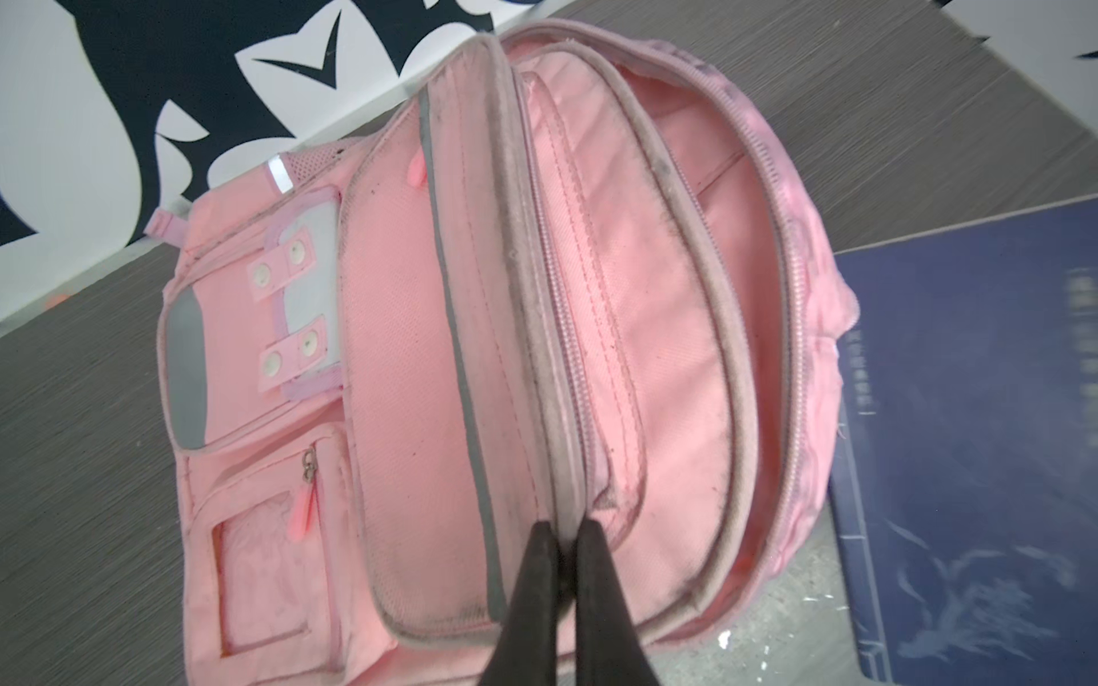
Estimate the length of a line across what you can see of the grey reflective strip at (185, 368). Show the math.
True span ~ 9.5 cm
Endpoints: (181, 292), (190, 449)
Apparent span = sqrt((190 - 181)**2 + (449 - 292)**2) = 157 px
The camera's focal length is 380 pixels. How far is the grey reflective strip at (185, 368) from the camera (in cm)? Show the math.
Distance = focal length * true span / apparent span = 380 * 9.5 / 157 = 23.0 cm
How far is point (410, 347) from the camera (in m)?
0.158
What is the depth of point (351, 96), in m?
0.409
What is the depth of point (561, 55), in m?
0.143
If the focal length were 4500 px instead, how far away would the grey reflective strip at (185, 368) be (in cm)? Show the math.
Distance = focal length * true span / apparent span = 4500 * 9.5 / 157 = 272.3 cm
